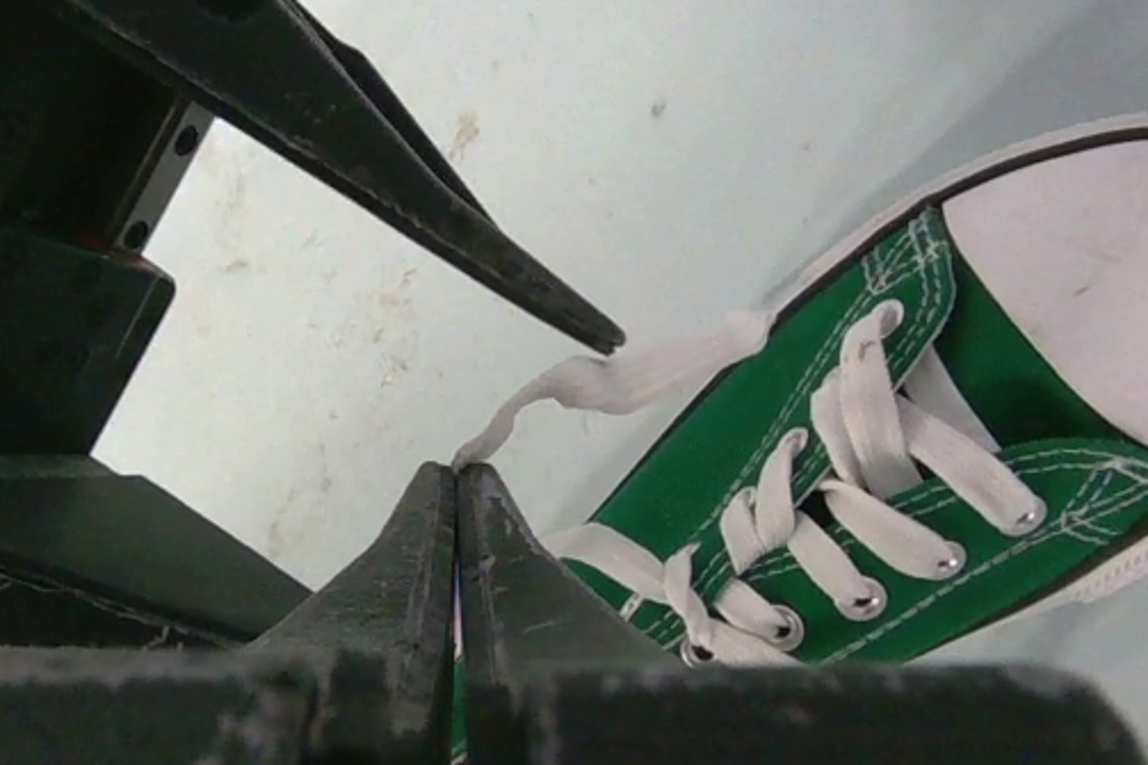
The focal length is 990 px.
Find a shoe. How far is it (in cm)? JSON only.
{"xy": [1060, 359], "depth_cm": 19.0}
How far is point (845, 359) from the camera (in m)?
0.208
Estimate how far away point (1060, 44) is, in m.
0.229
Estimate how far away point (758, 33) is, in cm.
27.4
